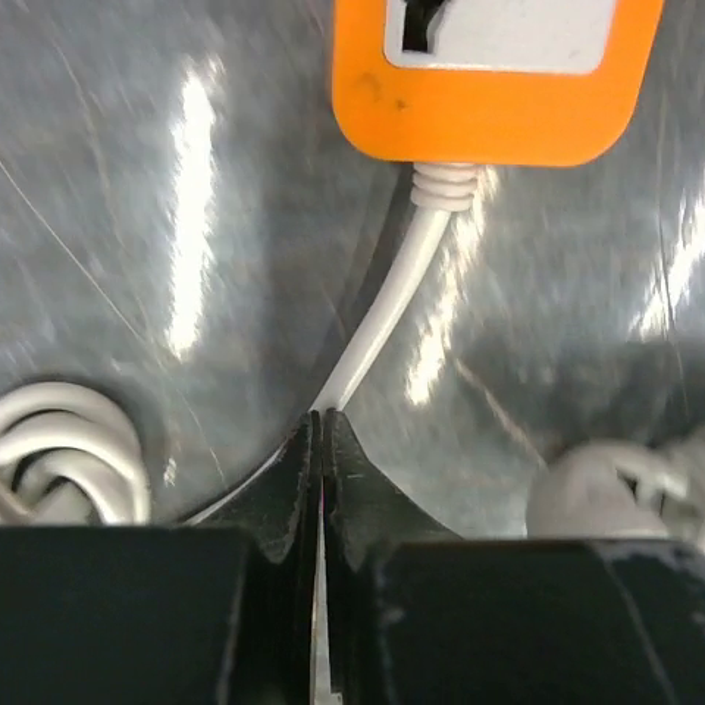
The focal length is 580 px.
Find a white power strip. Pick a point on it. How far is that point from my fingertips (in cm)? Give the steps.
Where the fingertips would meet: at (323, 426), depth ≈ 14.9 cm
White power strip: at (479, 35), depth ≈ 8.4 cm
Forward = object depth - fingertip depth = 8.4 - 14.9 = -6.5 cm
Right of the fingertips ≈ 2.4 cm
Down from the fingertips ≈ -6.5 cm
Distance = sqrt(forward^2 + right^2 + down^2) = sqrt((-6.5)^2 + 2.4^2 + (-6.5)^2) = 9.5 cm
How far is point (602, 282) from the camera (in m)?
0.140
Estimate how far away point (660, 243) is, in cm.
13.5
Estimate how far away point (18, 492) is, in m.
0.150
